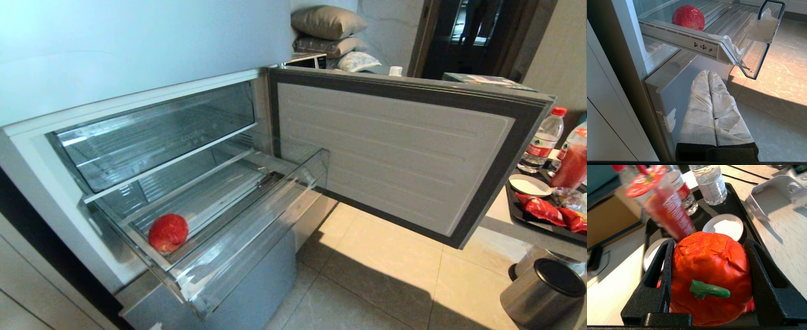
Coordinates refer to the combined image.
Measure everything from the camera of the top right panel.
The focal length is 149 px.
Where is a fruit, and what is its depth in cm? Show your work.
Pixel: (688, 17)
Opposite edges: (674, 12), (704, 20)
Apparent size = √((704 − 674)² + (20 − 12)²) = 31 px
True size ≈ 7.1 cm
Distance = focal length × true size / apparent size = 149 × 7.1 / 31 = 34.1 cm
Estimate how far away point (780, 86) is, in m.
1.48
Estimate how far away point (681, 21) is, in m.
0.31
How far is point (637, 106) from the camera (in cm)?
42.1
